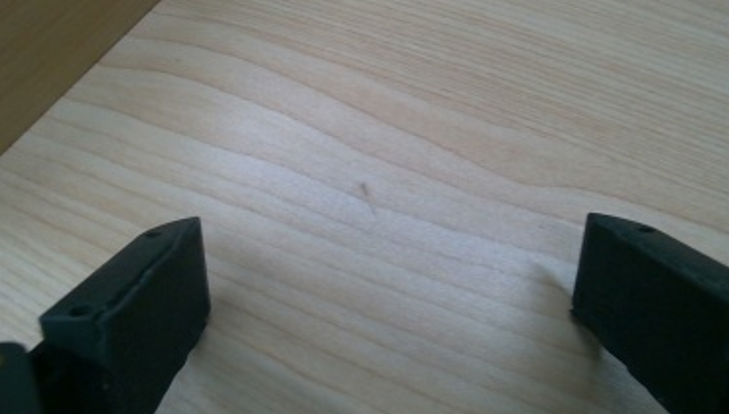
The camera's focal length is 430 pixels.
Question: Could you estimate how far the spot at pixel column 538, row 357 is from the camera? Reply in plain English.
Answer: It's roughly 96 mm from the lens.

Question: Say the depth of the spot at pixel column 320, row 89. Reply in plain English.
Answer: I'd estimate 130 mm.

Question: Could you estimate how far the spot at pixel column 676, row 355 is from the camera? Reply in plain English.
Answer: Roughly 66 mm.

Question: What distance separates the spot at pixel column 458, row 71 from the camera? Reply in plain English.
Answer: Around 135 mm.

